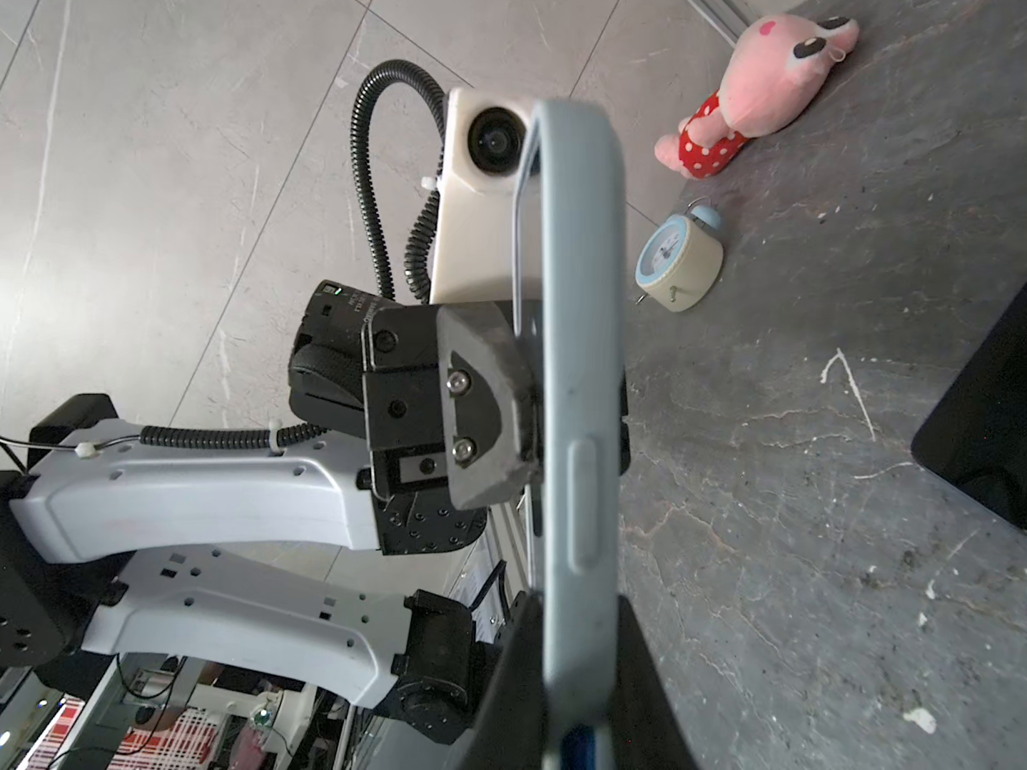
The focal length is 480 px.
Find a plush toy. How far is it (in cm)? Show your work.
Pixel: (790, 48)
Endpoints: (727, 67), (792, 119)
Size in pixels = sqrt((792 - 727)**2 + (119 - 67)**2) = 83 px
Physical size ~ 8.0 cm
Depth = focal length * physical size / size in pixels = 480 * 8.0 / 83 = 46.3 cm
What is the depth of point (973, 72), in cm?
33.3
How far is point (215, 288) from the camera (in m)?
0.58
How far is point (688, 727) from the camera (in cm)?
30.8
